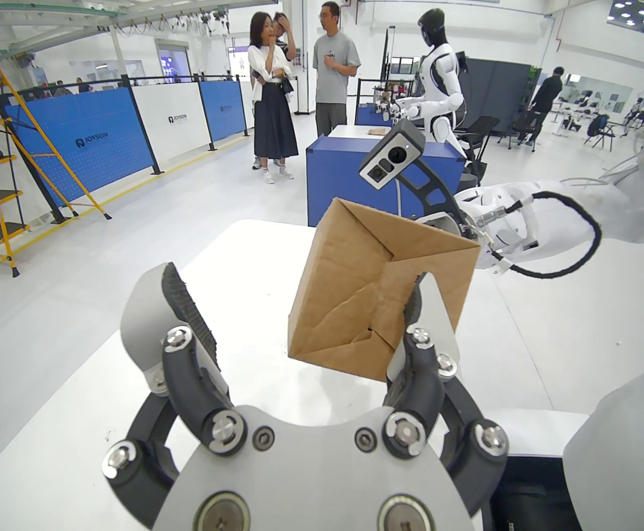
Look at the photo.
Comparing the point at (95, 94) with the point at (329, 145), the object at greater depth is the point at (95, 94).
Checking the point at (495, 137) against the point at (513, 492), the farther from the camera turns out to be the point at (495, 137).
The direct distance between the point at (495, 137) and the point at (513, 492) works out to 21.2ft.
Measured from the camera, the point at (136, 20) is 12.2ft away.
